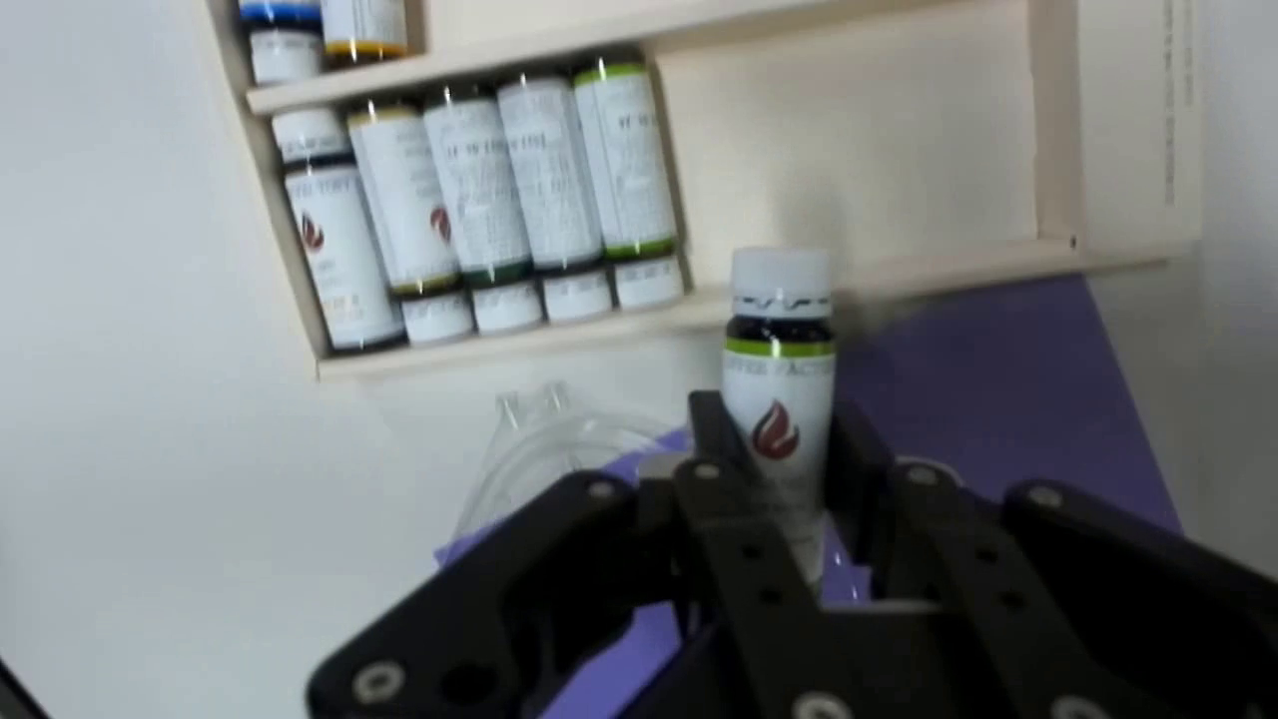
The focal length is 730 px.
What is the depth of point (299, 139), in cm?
22.3
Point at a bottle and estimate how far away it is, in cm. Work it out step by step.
Position in the image: (779, 348)
Edges: (730, 413), (830, 418)
Apparent size = √((830 - 730)² + (418 - 413)²) = 100 px
Physical size ≈ 2.2 cm
Distance from the camera = focal length · physical size / apparent size = 730 · 2.2 / 100 = 16.1 cm
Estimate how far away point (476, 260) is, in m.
0.236
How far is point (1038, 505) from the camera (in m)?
0.119
